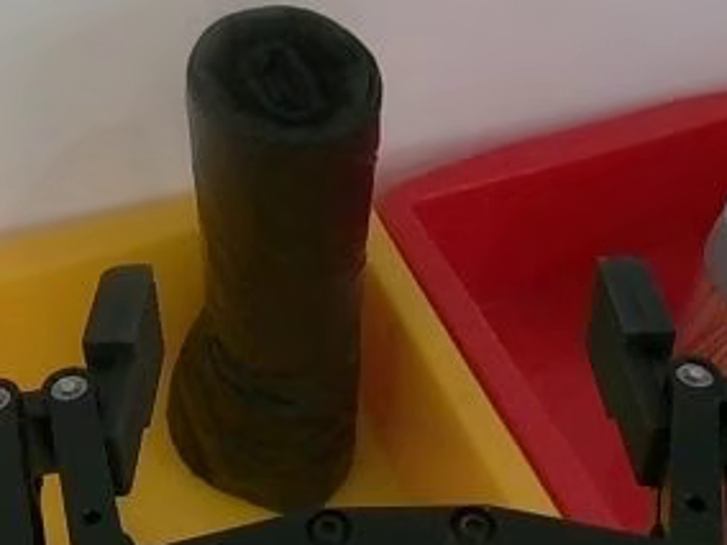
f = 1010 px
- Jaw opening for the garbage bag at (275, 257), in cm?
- roughly 3.9 centimetres
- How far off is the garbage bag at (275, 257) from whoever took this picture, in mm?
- roughly 231 millimetres
